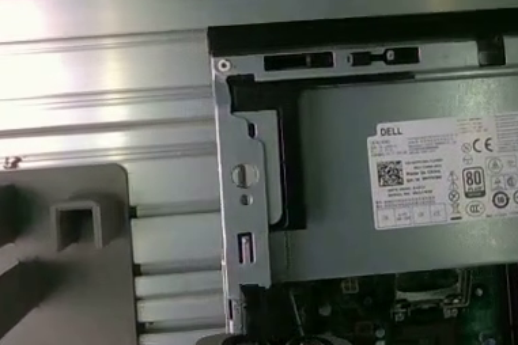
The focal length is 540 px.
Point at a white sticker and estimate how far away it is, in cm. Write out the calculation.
Position in the image: (449, 170)
Endpoints: (458, 118), (468, 220)
Size in pixels = sqrt((468 - 458)**2 + (220 - 118)**2) = 102 px
True size ~ 4.1 cm
Distance from the camera = focal length * true size / size in pixels = 540 * 4.1 / 102 = 21.7 cm
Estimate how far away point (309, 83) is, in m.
0.212
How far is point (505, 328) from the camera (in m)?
0.352
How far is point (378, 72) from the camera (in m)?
0.208
